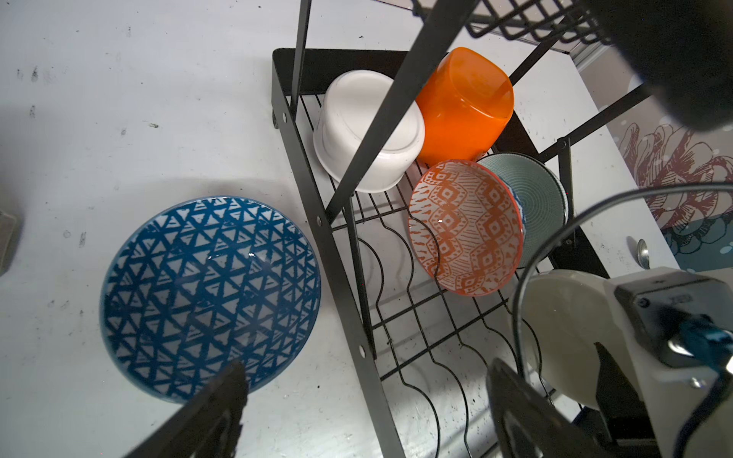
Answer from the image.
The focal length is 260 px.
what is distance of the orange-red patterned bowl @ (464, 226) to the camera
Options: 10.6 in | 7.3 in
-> 10.6 in
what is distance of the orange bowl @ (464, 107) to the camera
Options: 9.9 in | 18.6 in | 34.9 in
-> 9.9 in
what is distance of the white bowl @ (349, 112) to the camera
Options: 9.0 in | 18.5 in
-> 9.0 in
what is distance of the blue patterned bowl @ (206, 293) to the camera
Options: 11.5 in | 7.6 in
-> 7.6 in
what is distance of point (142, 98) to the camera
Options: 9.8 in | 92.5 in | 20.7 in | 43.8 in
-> 9.8 in
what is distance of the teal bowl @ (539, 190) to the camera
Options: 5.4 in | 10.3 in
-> 10.3 in
